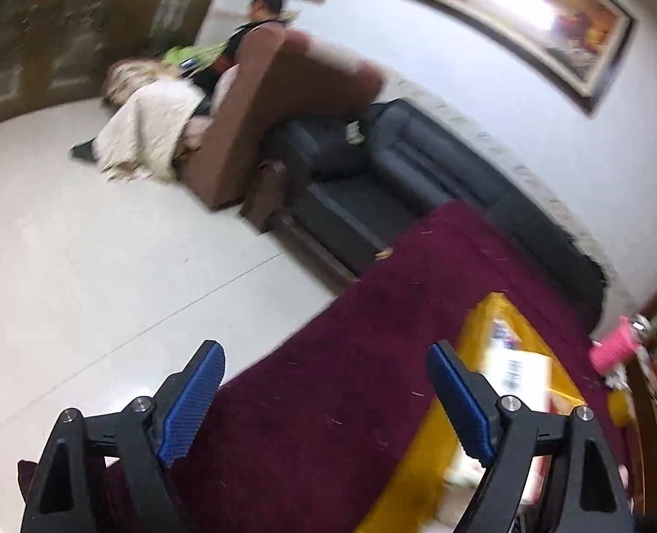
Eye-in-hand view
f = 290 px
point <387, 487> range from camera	0.129m
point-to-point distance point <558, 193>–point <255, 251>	1.746m
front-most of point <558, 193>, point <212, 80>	point <212, 80>
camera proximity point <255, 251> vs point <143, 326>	point <143, 326>
